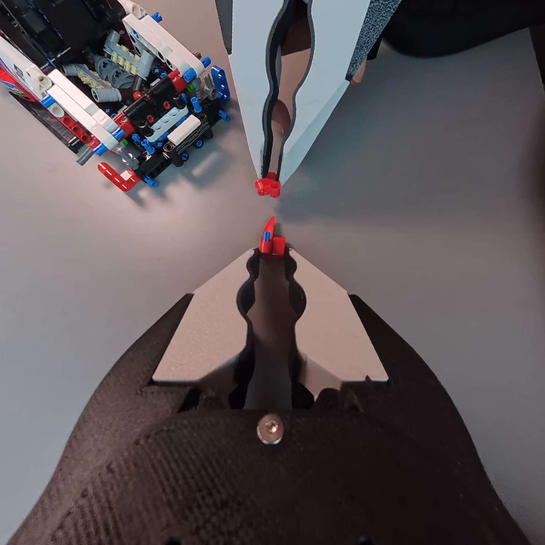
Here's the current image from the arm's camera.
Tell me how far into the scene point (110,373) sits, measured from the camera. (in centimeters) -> 6.5
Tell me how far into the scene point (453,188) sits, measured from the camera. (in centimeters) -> 16.0
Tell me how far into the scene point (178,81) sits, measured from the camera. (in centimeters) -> 16.9
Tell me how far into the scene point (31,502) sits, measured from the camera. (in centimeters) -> 12.8
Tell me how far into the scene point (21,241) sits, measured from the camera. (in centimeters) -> 17.4
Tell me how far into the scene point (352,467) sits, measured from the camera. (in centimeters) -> 4.5
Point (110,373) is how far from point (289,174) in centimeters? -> 13.7
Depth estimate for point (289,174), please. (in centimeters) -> 14.8
